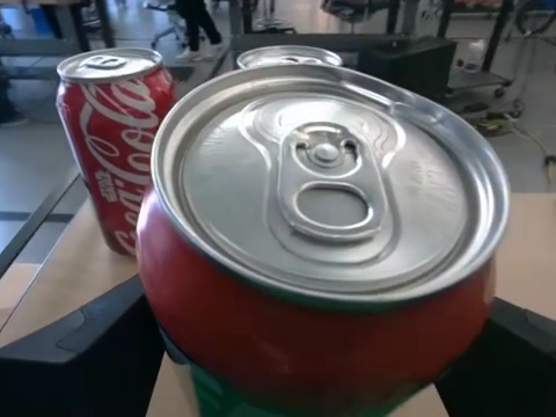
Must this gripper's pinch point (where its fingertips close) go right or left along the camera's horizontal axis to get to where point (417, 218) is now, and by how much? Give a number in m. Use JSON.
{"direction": "right", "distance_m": 0.022}

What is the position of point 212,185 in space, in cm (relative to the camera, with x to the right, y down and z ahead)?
(-1.2, -0.4, 6.8)

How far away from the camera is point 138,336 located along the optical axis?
0.249ft

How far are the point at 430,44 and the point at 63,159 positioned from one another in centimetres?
231.5

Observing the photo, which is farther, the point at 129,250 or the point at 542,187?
the point at 542,187

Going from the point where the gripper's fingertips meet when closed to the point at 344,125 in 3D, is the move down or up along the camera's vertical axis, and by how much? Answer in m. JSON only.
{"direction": "up", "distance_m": 0.038}

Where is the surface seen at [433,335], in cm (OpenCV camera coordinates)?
(2.6, 2.1, 6.4)

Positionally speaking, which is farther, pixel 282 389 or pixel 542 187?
pixel 542 187

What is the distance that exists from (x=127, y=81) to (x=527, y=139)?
9.621 feet

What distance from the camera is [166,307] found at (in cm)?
6.9

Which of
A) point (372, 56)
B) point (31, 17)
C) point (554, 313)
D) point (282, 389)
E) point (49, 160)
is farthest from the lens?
point (31, 17)

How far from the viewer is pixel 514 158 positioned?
7.735ft

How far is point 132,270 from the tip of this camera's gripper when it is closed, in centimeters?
16.3

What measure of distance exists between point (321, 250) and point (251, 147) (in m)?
0.026

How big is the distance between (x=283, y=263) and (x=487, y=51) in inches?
140.92

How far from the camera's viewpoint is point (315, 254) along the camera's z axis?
0.062m

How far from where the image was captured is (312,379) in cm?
6.1

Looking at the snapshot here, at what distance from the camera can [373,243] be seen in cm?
6.4

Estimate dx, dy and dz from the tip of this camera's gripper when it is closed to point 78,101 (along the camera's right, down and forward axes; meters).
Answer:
(-0.101, -0.073, 0.067)

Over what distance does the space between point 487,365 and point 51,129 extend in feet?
10.340

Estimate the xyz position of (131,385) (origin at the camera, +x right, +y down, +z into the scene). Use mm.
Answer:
(-30, 36, 73)

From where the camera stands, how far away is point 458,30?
3.289m

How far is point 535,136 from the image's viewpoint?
257.8 cm

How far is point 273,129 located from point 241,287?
0.035m

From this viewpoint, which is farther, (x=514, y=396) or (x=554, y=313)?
(x=554, y=313)

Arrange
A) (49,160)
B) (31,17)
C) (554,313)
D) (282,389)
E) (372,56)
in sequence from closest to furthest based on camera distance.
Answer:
(282,389)
(554,313)
(372,56)
(49,160)
(31,17)

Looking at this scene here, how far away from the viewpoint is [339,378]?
0.061 meters
